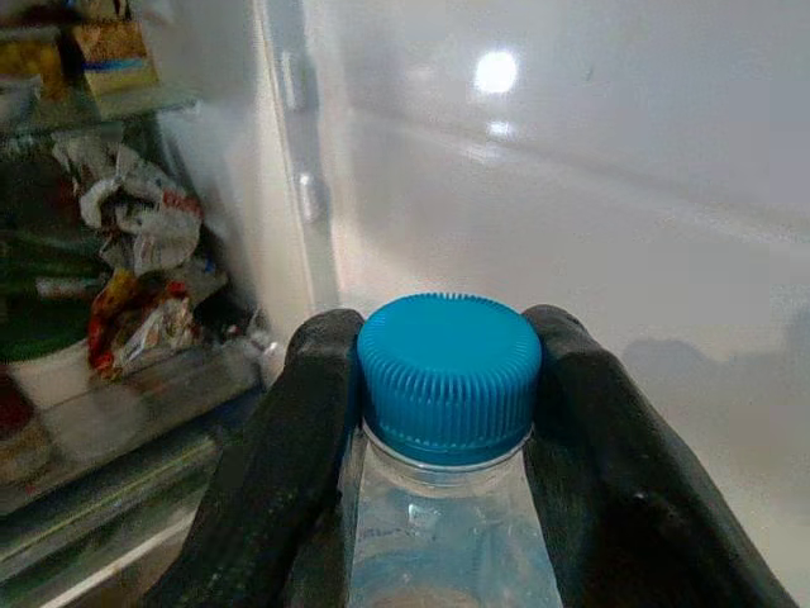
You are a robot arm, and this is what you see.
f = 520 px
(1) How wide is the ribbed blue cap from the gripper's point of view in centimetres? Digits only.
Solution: 2.5
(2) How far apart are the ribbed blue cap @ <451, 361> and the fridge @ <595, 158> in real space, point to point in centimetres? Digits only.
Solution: 13.2
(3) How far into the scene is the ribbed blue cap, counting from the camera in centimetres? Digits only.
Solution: 7.4
